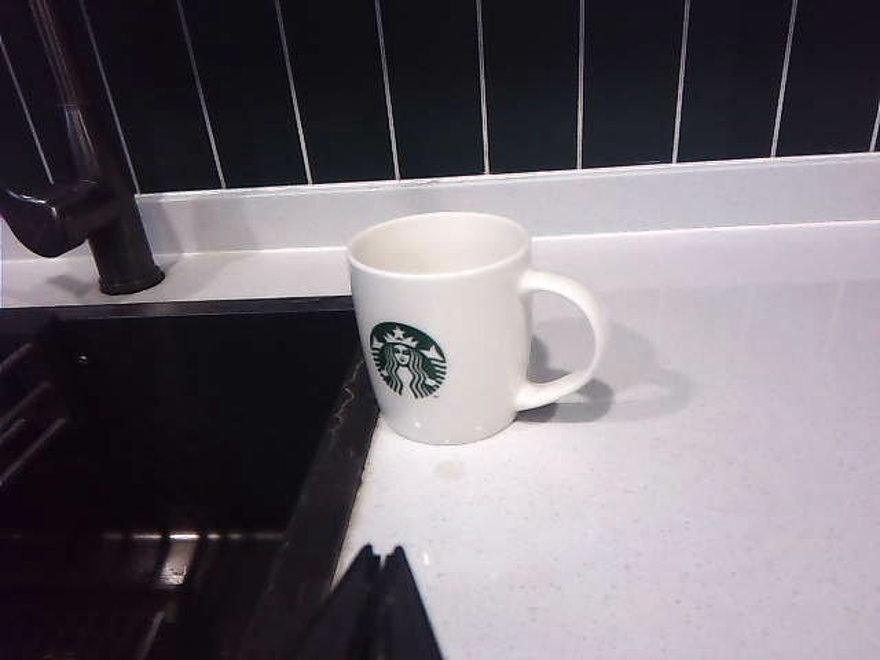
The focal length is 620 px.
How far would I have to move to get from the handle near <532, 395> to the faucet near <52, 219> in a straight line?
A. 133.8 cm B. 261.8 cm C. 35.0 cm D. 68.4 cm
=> C
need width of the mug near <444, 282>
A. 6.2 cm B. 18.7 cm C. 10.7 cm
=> C
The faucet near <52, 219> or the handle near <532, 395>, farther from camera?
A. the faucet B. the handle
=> A
